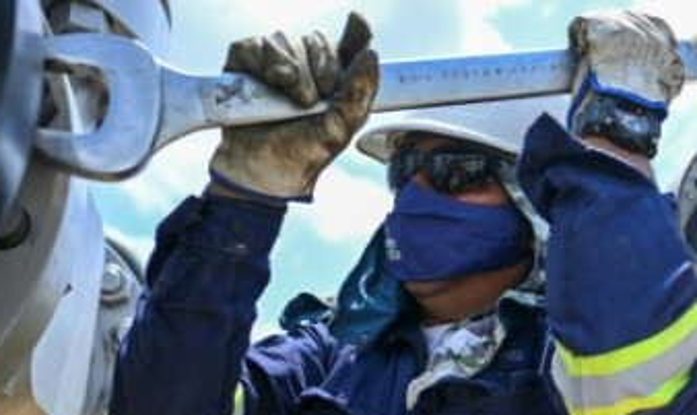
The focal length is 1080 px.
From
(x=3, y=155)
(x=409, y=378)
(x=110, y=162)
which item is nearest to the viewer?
(x=3, y=155)

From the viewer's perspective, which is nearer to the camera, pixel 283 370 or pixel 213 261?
pixel 213 261

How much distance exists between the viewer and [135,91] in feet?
3.53

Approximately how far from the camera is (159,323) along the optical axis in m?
1.33

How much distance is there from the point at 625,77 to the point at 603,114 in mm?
67

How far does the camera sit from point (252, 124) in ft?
3.99

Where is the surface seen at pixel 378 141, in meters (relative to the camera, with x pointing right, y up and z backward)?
(0.05, 0.11, -1.89)

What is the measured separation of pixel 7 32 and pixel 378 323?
0.87 meters

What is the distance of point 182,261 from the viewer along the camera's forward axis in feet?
4.32

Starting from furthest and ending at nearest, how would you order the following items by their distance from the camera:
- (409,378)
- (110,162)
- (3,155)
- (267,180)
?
(409,378), (267,180), (110,162), (3,155)

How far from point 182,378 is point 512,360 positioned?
411 millimetres

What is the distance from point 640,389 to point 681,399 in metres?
0.07

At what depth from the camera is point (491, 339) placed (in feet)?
4.57

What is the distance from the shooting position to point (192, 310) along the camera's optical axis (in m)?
1.32

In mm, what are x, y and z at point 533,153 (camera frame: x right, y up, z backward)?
(215, 63, -1253)

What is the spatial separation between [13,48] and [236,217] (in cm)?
55

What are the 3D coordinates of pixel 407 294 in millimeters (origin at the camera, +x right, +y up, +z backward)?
(86, -126, -1574)

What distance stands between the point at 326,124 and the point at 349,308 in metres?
0.47

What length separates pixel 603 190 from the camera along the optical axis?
119 cm

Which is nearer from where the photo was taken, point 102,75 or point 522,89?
point 102,75

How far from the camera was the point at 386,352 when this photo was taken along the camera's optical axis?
5.08 feet

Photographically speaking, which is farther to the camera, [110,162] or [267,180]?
[267,180]

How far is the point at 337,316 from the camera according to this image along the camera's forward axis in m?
1.60
